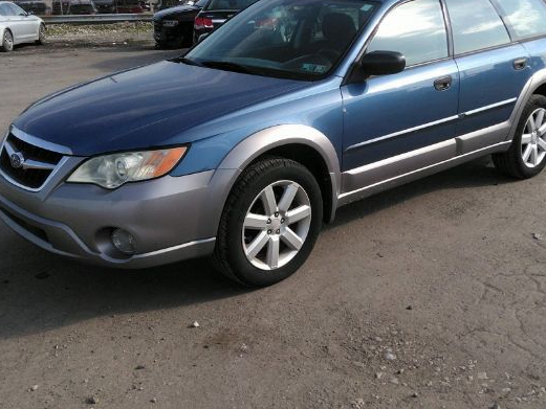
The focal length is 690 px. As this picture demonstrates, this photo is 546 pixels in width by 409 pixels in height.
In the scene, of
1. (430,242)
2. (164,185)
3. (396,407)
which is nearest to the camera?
(396,407)

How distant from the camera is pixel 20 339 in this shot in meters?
3.71

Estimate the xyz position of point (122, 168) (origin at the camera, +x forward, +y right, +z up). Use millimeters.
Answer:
(3659, -786, 189)

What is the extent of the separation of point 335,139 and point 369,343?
4.31 ft

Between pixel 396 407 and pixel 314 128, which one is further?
pixel 314 128

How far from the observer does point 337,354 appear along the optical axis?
348 centimetres

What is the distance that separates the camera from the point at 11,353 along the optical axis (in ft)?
11.8

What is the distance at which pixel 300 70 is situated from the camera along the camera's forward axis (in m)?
4.45

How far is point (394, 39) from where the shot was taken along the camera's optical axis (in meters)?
4.65

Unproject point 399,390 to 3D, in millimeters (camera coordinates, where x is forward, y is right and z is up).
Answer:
(3180, 574, -839)

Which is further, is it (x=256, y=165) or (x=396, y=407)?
(x=256, y=165)

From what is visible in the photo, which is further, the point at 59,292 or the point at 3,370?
the point at 59,292

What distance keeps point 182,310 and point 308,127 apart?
4.17 feet

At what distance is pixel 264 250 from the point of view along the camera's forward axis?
4.13 metres

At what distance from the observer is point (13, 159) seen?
4113 millimetres

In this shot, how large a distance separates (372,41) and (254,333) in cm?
208

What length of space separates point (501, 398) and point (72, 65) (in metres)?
13.2

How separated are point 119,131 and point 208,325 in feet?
3.77

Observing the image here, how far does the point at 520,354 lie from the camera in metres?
3.43

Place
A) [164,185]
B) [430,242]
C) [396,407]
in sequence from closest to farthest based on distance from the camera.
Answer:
[396,407]
[164,185]
[430,242]

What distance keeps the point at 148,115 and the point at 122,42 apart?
1608cm

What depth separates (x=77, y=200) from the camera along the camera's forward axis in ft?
12.1

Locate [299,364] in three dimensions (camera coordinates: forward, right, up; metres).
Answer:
(3.40, 0.13, -0.77)
